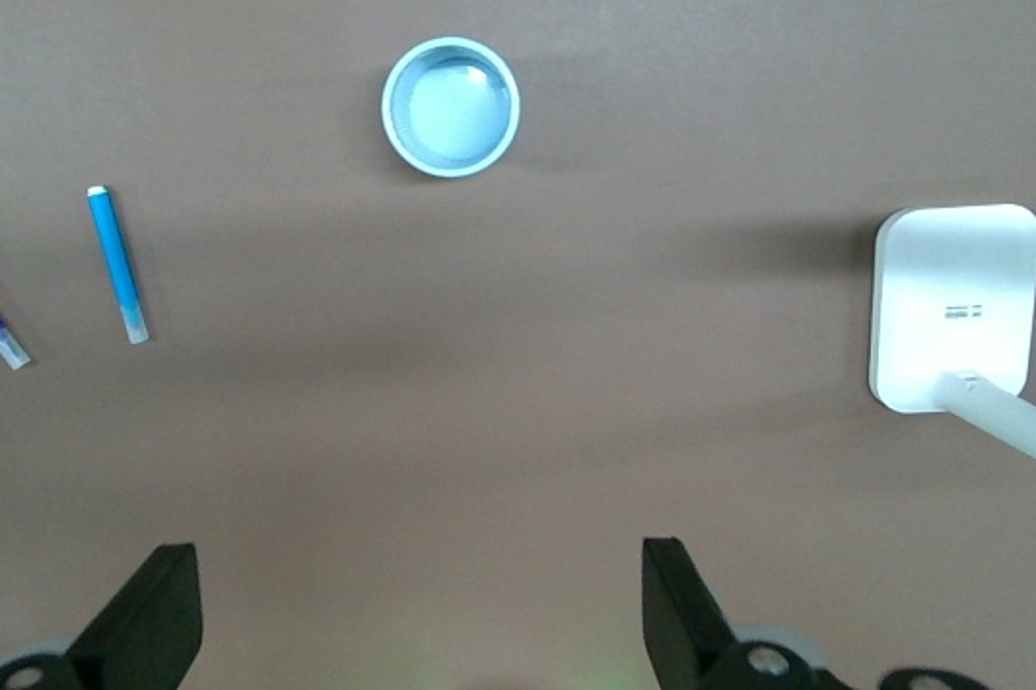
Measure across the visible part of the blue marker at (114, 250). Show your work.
Real size ~ 13.1 cm
Edges: (96, 188), (141, 341)
Size in pixels = sqrt((141 - 96)**2 + (341 - 188)**2) = 159 px
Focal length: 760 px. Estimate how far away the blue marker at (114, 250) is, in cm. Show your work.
Depth = focal length * real size / size in pixels = 760 * 13.1 / 159 = 62.6 cm
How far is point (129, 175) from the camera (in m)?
0.608
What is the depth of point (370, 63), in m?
0.582
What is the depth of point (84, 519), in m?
0.681
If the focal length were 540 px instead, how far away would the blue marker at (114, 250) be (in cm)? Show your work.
Depth = focal length * real size / size in pixels = 540 * 13.1 / 159 = 44.5 cm
